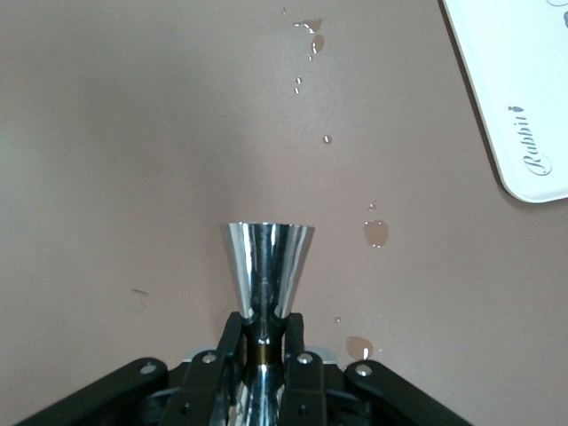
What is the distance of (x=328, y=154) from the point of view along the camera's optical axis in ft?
1.305

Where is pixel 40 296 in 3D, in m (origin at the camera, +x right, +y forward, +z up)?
(-0.282, 0.390, -0.091)

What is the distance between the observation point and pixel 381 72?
1.344ft

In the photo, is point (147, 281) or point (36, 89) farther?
point (36, 89)

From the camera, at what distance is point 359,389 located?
104mm

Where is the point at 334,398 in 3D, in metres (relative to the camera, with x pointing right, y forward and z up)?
(0.015, 0.107, -0.057)

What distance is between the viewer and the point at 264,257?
132mm

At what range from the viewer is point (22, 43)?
0.442 m

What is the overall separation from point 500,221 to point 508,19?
246 mm

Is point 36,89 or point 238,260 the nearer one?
point 238,260

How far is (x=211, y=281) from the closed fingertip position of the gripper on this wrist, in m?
0.231

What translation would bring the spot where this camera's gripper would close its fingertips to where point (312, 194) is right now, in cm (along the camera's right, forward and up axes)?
(4.0, 22.7, 8.7)

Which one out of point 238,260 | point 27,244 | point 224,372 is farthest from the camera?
point 27,244

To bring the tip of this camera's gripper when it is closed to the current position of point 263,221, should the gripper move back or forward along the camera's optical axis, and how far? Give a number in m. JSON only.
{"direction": "forward", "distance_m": 0.226}

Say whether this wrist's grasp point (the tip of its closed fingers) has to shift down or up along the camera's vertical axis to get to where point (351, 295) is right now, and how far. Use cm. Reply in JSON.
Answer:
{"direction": "down", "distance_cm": 2.3}

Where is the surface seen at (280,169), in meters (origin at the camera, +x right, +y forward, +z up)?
(-0.008, 0.398, 0.055)

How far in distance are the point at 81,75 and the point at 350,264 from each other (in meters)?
0.405

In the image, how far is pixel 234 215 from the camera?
1.289 feet

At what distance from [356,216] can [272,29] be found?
0.835ft

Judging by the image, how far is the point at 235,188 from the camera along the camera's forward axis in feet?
1.305

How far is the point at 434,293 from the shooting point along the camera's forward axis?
1.207 feet

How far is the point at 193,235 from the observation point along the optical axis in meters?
0.392

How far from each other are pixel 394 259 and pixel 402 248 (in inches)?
0.58

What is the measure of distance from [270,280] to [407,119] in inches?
13.14

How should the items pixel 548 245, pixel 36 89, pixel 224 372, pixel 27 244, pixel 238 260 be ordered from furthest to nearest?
pixel 36 89 → pixel 27 244 → pixel 548 245 → pixel 238 260 → pixel 224 372

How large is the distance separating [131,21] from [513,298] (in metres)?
0.560

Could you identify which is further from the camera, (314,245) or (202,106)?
(202,106)
